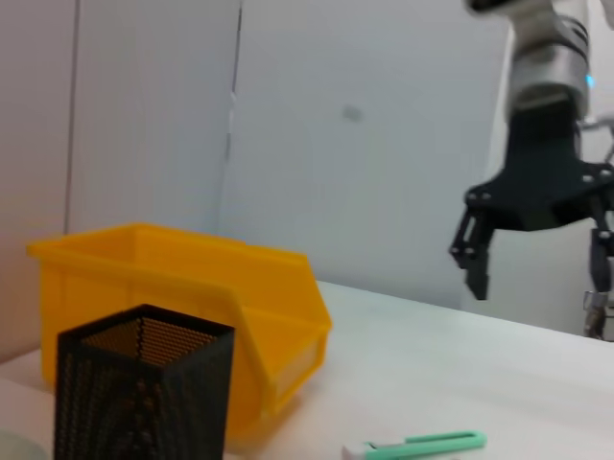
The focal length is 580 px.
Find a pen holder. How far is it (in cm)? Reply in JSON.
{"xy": [144, 373], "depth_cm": 29.2}
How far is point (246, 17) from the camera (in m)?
0.896
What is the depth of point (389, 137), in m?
0.861
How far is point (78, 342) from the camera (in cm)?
30.9
